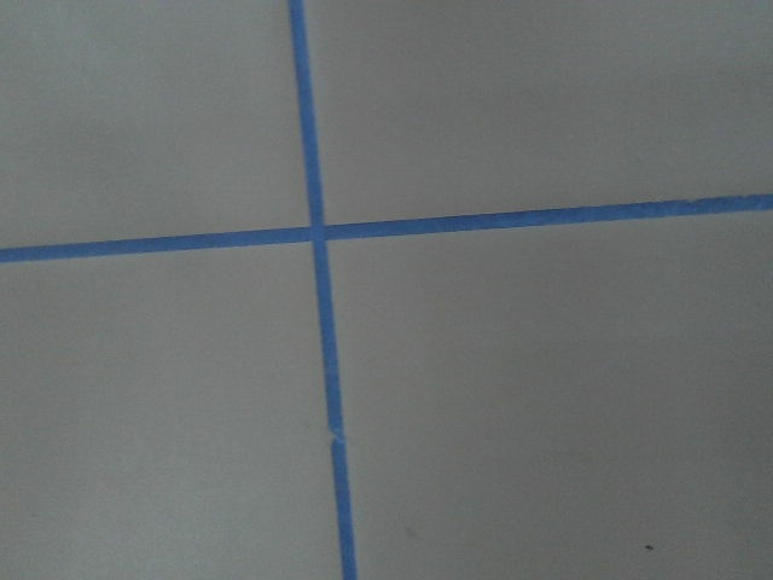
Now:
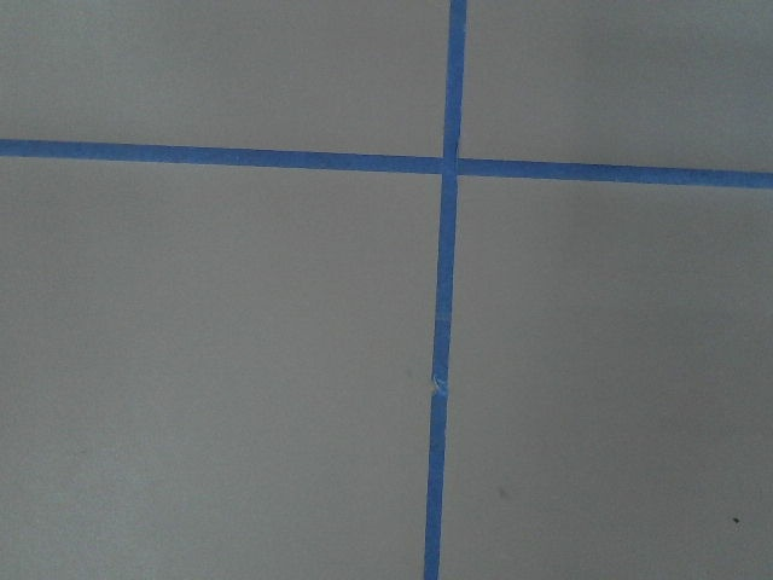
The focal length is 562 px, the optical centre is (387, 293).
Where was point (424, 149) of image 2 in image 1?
[292, 221]
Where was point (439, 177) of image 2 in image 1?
[309, 244]
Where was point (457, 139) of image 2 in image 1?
[322, 209]
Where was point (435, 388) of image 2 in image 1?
[333, 437]
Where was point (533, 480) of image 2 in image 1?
[436, 517]
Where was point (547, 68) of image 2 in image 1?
[395, 134]
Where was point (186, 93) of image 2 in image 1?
[84, 200]
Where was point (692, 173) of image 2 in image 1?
[546, 211]
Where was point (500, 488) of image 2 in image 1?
[406, 527]
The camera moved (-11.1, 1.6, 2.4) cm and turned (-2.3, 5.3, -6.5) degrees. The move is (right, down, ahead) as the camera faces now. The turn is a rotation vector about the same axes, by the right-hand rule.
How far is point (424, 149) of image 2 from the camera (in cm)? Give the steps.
In image 1: (292, 221)
Lens distortion: small
Without the rotation = (292, 221) rotated by (2.3, -5.3, 6.5) degrees = (247, 183)
Shift in x = 247 − 424 = -177 px
Pixels from centre = 247 − 387 = -140 px
Depth = (focal length × move right − pixels from centre × move ahead) / shift = (562 × (-11.1) − (-140) × 2.4) / (-177) = (-6238.2 − (-336)) / (-177) = -5902.2 / (-177) = 33.3 cm
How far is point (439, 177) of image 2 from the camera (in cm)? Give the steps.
In image 1: (309, 244)
Lens distortion: small
Without the rotation = (309, 244) rotated by (2.3, -5.3, 6.5) degrees = (262, 208)
Shift in x = 262 − 439 = -177 px
Pixels from centre = 262 − 387 = -125 px
Depth = (focal length × move right − pixels from centre × move ahead) / shift = (562 × (-11.1) − (-125) × 2.4) / (-177) = (-6238.2 − (-300)) / (-177) = -5938.2 / (-177) = 33.5 cm
